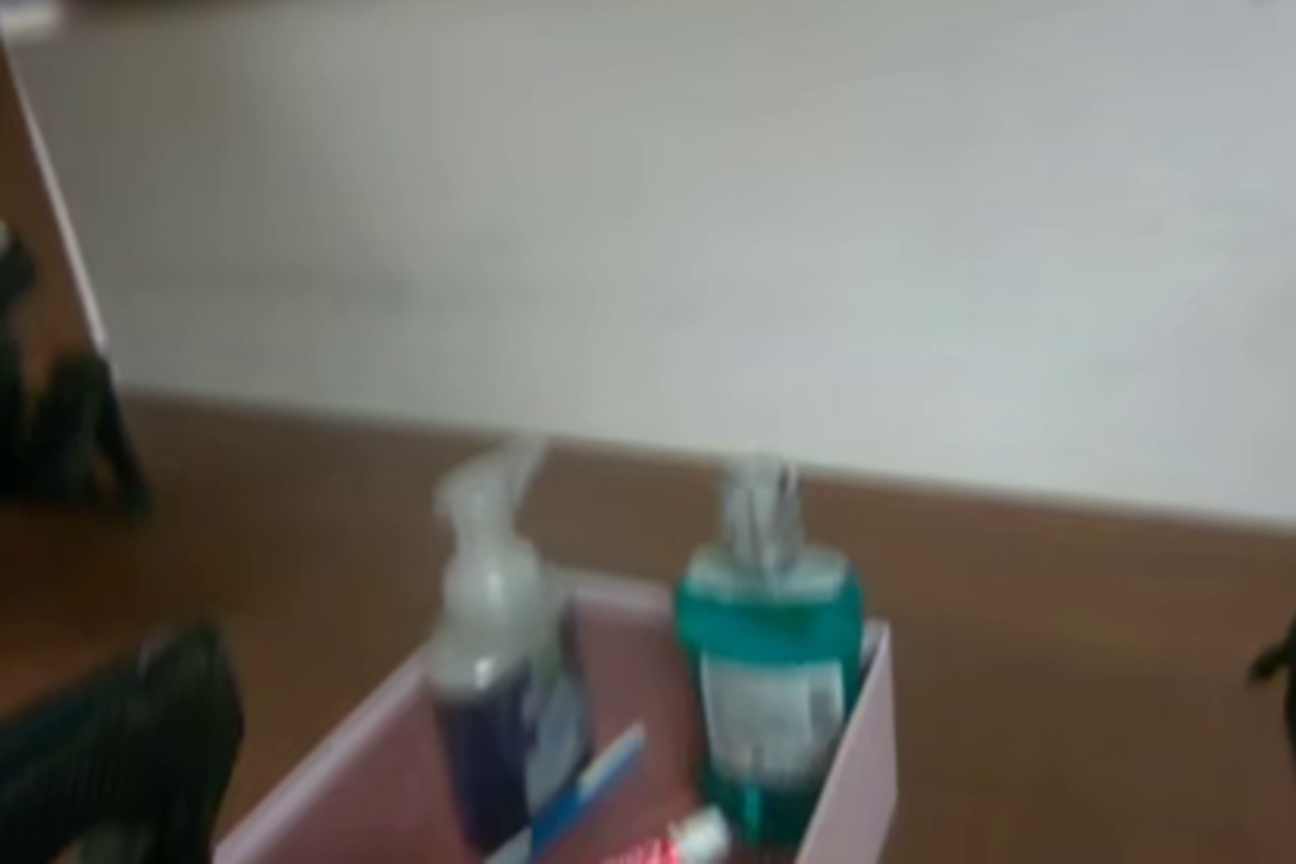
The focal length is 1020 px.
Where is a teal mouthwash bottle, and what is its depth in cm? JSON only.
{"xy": [771, 602], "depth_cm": 39.2}
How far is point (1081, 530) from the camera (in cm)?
63.6
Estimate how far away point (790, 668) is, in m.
0.399
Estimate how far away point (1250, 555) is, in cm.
59.5
